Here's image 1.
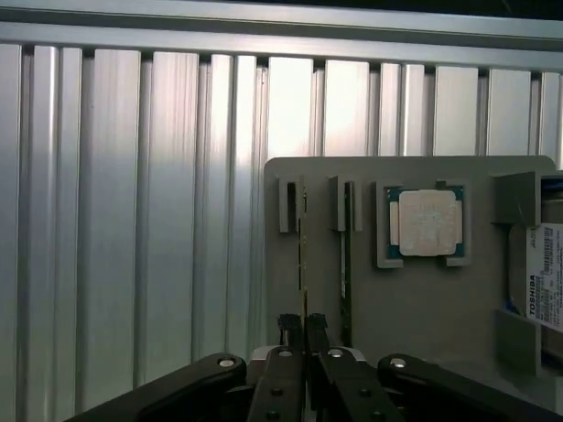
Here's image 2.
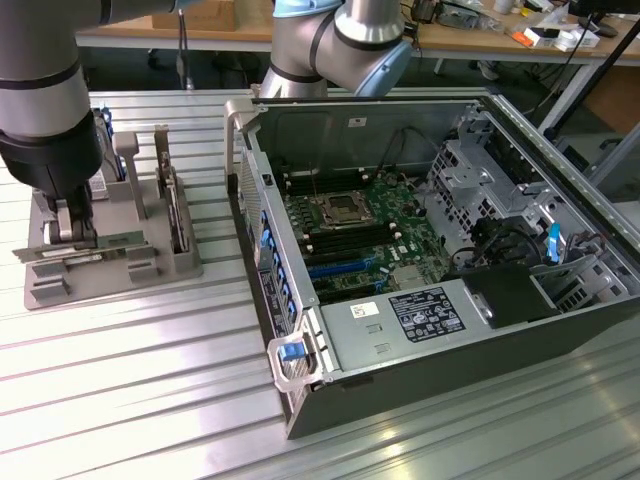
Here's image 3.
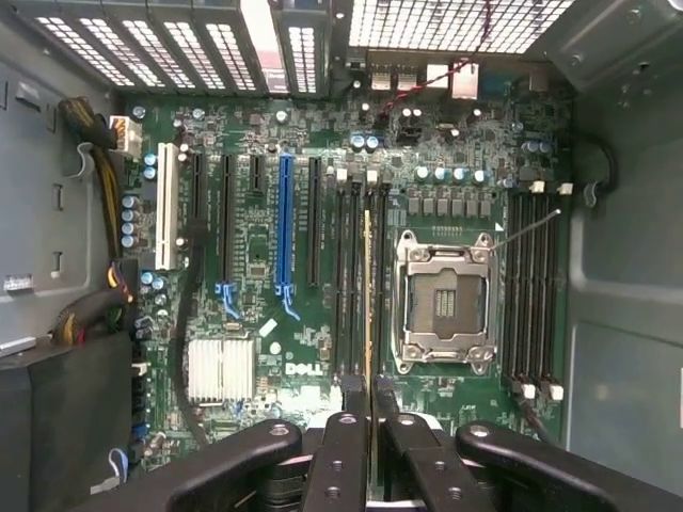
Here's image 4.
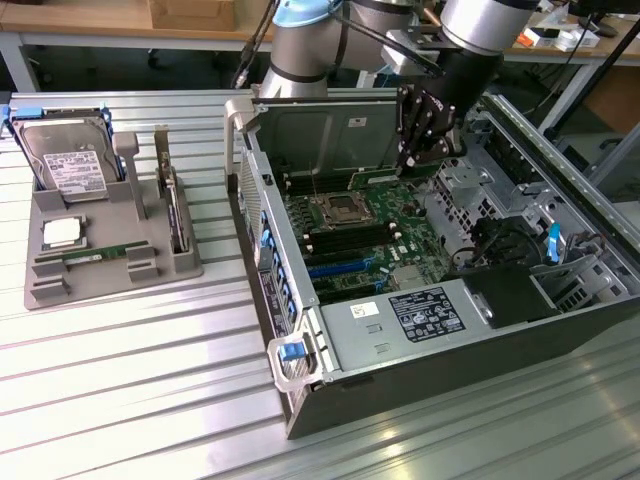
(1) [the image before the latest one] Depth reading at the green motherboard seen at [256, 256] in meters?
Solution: 0.301 meters.
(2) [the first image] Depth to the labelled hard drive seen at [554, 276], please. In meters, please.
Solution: 0.206 meters.
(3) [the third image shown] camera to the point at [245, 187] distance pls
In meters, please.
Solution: 0.300 meters.
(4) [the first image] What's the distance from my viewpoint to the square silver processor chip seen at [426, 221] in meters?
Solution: 0.234 meters.
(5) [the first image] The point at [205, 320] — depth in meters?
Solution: 0.246 meters.
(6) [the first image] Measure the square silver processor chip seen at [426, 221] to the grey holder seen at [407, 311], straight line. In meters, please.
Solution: 0.063 meters.
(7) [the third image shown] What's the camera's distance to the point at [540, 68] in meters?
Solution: 0.282 meters.
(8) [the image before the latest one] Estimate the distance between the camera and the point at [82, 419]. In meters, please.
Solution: 0.223 meters.
